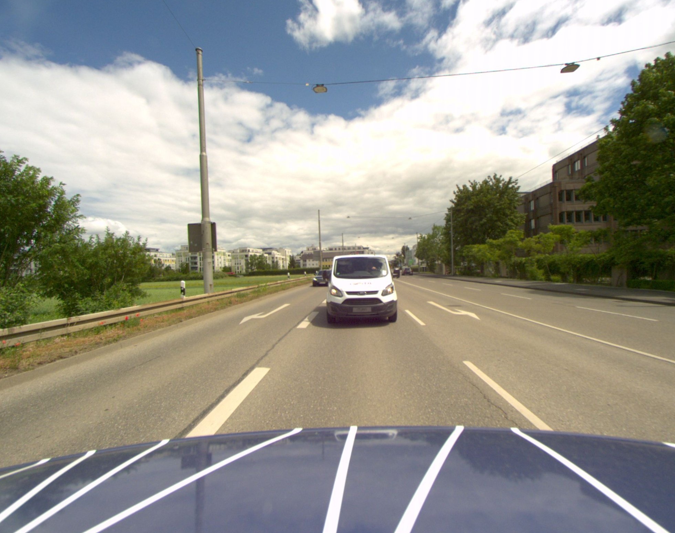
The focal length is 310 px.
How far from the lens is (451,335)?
24.5 feet

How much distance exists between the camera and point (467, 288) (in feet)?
74.2

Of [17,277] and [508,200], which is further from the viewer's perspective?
[508,200]

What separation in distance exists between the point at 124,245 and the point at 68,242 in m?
2.11

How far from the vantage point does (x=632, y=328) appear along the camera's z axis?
760cm

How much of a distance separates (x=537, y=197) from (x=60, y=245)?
55.8 metres

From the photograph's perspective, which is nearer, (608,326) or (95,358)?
(95,358)

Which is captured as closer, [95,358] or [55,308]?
[95,358]

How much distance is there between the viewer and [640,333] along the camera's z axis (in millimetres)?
7183

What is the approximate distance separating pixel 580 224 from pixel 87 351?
53.1m

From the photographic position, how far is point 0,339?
5.40 metres

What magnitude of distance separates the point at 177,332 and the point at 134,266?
203 centimetres

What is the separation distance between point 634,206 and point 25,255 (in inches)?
895

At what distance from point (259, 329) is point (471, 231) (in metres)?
48.2

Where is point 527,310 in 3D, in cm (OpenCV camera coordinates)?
(712, 163, 1122)

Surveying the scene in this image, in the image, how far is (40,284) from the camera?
20.8 ft

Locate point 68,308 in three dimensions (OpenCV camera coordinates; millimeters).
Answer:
(-6113, 965, 7561)

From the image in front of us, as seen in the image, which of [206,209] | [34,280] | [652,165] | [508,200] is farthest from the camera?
[508,200]

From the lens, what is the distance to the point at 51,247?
19.9ft

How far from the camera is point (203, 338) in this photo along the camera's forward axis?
8024mm

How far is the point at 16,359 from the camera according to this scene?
508cm

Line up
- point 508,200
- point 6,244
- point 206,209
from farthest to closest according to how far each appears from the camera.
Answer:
point 508,200 → point 206,209 → point 6,244

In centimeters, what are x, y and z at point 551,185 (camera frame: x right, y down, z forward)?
(3080, -1160, 4320)
